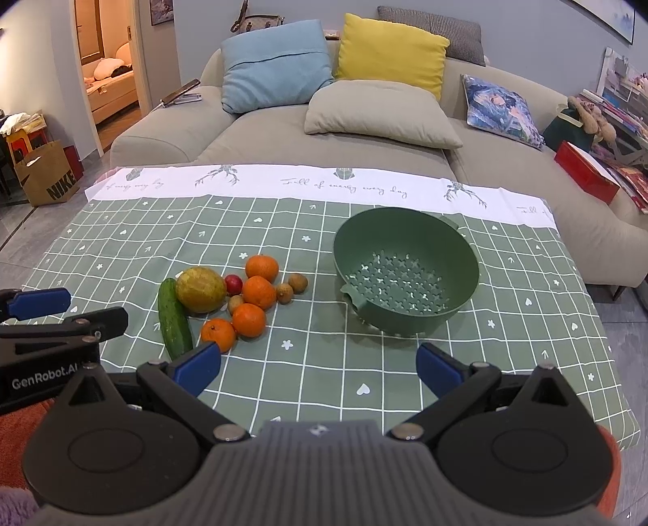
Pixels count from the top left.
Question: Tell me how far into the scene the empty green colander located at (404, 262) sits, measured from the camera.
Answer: Somewhere near 471 millimetres.

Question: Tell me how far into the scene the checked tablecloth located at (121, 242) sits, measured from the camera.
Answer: Somewhere near 496 millimetres.

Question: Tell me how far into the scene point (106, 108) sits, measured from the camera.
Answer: Somewhere near 2371 millimetres.

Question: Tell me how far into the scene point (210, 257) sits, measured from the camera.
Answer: Somewhere near 470 millimetres.

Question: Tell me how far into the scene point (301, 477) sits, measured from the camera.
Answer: Somewhere near 43 millimetres.

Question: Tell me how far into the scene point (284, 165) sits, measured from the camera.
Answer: Somewhere near 695 millimetres.

